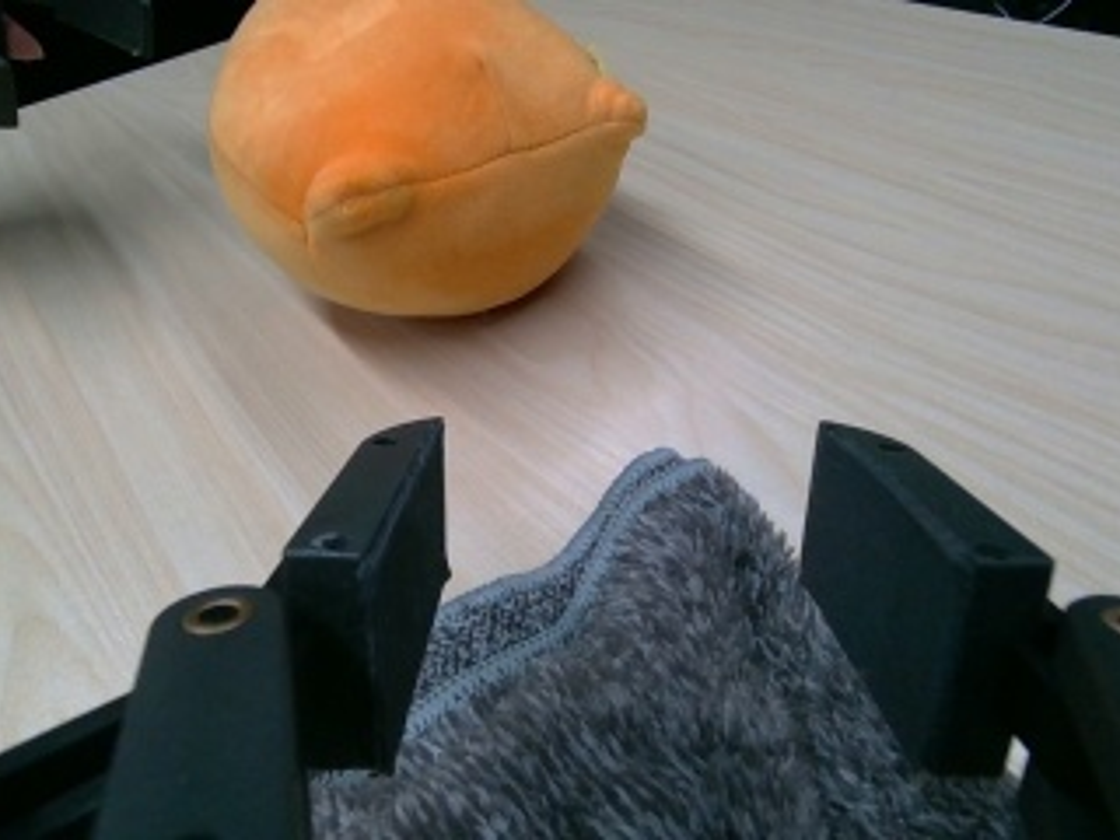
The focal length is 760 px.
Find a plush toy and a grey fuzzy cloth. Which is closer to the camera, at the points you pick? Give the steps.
Plush toy: at (425, 131), depth ~ 20.4 cm
Grey fuzzy cloth: at (642, 708), depth ~ 12.0 cm
Comparison: 12.0 < 20.4
Answer: grey fuzzy cloth
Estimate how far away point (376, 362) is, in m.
0.261
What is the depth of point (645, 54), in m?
0.443
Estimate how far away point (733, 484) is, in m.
0.178
